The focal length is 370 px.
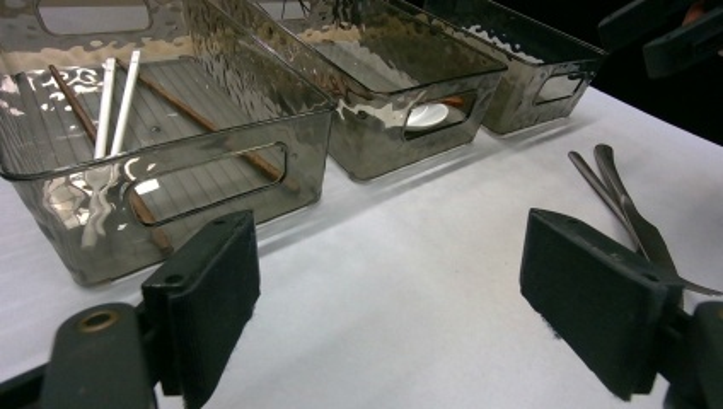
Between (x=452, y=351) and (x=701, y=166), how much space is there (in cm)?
41.6

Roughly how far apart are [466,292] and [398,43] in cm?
30.9

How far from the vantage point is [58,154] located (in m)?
0.254

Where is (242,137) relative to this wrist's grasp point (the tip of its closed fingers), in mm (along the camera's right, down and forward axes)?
(-70, -41, 74)

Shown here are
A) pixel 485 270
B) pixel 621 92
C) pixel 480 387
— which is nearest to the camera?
pixel 480 387

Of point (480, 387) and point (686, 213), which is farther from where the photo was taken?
point (686, 213)

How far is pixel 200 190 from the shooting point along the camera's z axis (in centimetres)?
25.1

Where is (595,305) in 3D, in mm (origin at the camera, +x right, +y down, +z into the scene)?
(49, 21, 75)

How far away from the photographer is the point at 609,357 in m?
0.072

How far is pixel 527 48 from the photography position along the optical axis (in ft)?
1.519

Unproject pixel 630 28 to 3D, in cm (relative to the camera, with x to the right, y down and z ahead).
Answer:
(19.3, -12.6, 26.2)

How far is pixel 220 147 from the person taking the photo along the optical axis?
183 mm

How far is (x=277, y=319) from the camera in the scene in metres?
0.194

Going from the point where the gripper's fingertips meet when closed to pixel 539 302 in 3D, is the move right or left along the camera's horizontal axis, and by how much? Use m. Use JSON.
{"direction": "right", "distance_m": 0.035}

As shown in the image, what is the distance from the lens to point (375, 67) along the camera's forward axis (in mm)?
450

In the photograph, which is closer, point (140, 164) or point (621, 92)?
point (140, 164)

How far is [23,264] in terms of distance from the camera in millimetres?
193

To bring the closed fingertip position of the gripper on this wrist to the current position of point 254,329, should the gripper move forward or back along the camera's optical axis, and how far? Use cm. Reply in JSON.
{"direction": "forward", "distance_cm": 7.6}

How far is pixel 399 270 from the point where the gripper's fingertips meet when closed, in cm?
12.5

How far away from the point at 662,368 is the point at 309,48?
0.268 meters

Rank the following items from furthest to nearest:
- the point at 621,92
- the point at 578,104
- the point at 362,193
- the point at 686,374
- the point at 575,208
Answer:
the point at 621,92, the point at 578,104, the point at 575,208, the point at 362,193, the point at 686,374

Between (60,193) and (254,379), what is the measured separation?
0.115 meters

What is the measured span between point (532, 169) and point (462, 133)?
0.076m

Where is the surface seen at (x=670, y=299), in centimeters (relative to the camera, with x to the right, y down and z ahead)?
(5.5, 1.7, 6.4)

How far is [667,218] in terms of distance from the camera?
0.324m

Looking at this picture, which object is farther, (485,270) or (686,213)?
(686,213)

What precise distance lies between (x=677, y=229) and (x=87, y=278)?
431 millimetres
